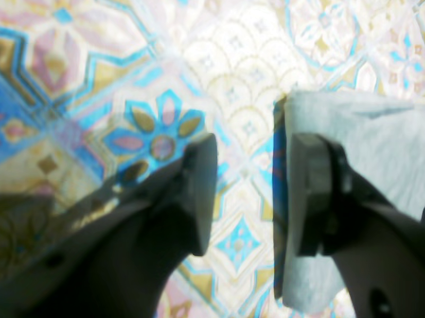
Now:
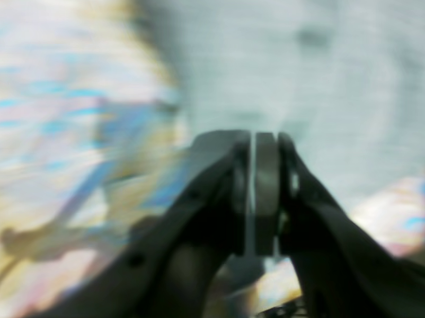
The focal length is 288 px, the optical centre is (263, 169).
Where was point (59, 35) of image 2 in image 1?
[200, 92]
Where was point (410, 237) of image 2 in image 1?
hidden
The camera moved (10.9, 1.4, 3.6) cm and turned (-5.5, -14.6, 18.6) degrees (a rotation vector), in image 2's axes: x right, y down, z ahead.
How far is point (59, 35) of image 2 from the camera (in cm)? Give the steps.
Same point in image 1: (200, 92)
Lens distortion: small
Corrected for the turn = (200, 92) rotated by (5.5, 14.6, -18.6) degrees = (247, 78)
Disparity in x = 247 − 59 = 188 px
Pixels from centre = 247 − 263 = -16 px
Depth = (focal length × move right − pixels from centre × move ahead) / disparity = (288 × 10.9 − (-16) × 3.6) / 188 = (3139.2 − (-57.6)) / 188 = 3196.8 / 188 = 17.0 cm
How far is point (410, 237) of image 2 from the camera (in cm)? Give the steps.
Same point in image 1: hidden, so can't triangulate
Estimated depth ≈ 22.9 cm
